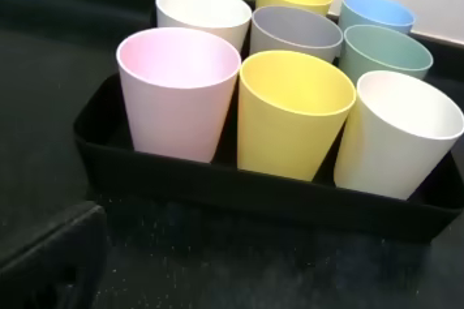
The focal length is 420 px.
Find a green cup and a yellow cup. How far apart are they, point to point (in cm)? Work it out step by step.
Green cup: at (379, 48), depth ≈ 41.9 cm
Yellow cup: at (296, 90), depth ≈ 33.9 cm
Difference across the image ≈ 9.6 cm
Depth difference = 41.9 − 33.9 = 8.0 cm
Distance = √(difference across the image² + depth difference²) = √(9.6² + 8.0²) = 12.5 cm
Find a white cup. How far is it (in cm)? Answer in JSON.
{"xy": [389, 129], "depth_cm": 27.5}
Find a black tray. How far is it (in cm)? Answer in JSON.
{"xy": [125, 171], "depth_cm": 27.6}
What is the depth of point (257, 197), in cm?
28.7
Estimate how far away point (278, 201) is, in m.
0.29
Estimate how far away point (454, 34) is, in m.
0.57
